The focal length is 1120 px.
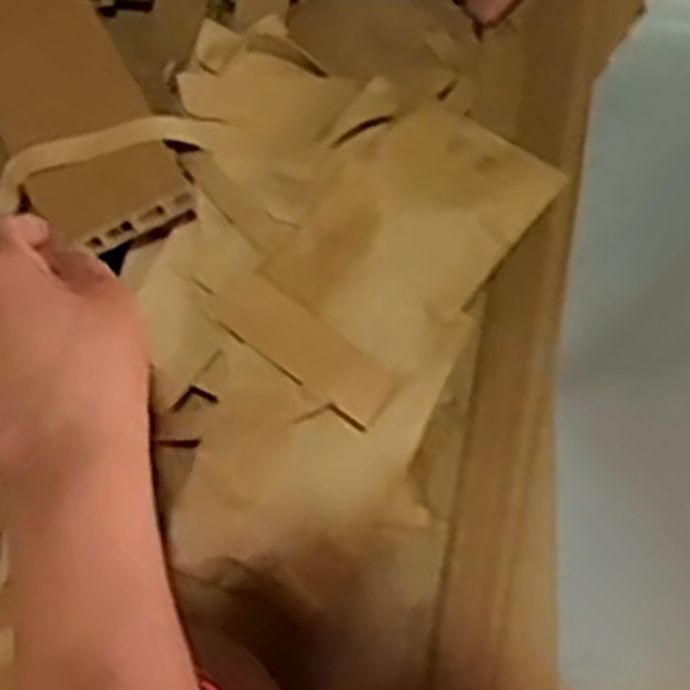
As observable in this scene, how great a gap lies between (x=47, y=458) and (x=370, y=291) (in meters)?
0.207

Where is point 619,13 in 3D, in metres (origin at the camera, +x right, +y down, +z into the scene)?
(0.156, -0.188, 0.622)

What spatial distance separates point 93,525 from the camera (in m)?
0.387

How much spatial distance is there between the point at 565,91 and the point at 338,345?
7.84 inches

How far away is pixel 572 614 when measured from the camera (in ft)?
1.636

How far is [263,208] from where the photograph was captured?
588mm

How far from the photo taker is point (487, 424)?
1.852 ft

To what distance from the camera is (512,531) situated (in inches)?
20.83

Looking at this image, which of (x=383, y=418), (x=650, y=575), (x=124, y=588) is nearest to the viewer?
(x=124, y=588)

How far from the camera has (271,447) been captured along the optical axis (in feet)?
1.807

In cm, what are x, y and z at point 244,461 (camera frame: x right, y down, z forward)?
(-4.8, 5.7, 55.5)

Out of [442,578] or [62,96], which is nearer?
[442,578]

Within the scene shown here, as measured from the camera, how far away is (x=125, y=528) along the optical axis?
1.287 feet

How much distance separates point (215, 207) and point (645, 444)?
0.830ft

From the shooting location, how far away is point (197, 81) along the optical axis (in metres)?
0.612

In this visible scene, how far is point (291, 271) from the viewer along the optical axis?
22.28 inches

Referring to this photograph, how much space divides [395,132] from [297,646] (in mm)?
266

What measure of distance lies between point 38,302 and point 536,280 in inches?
10.47

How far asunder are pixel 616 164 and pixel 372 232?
5.33 inches

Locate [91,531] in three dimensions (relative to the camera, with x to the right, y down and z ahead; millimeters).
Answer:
(-84, 62, 385)

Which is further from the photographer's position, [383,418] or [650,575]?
[383,418]

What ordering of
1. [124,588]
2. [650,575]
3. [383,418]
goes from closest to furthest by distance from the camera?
[124,588]
[650,575]
[383,418]

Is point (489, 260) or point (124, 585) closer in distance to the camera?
point (124, 585)
